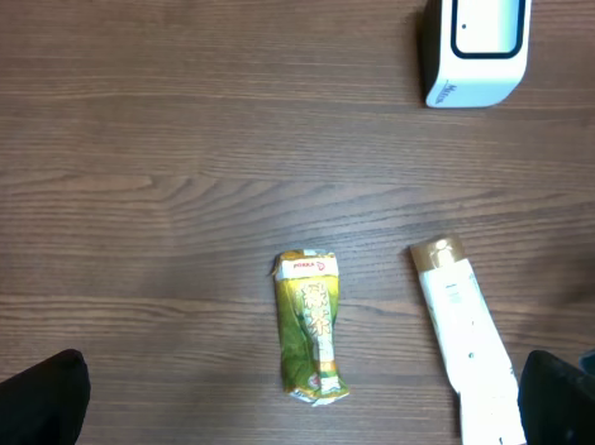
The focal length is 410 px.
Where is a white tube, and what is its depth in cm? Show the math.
Position in the image: (474, 352)
Opposite edges: (442, 351), (499, 337)
Size in the image = sqrt((499 - 442)^2 + (351 - 337)^2) = 59 px
True size ≈ 5.4 cm
Depth = focal length * true size / size in the image = 410 * 5.4 / 59 = 37.5 cm
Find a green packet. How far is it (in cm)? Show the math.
Position in the image: (308, 276)
Opposite edges: (304, 251), (317, 404)
Size in the image = sqrt((317 - 304)^2 + (404 - 251)^2) = 154 px
True size ≈ 13.7 cm
Depth = focal length * true size / size in the image = 410 * 13.7 / 154 = 36.5 cm
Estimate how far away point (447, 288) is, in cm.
38.1
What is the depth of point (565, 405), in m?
0.072
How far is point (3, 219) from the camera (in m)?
0.400
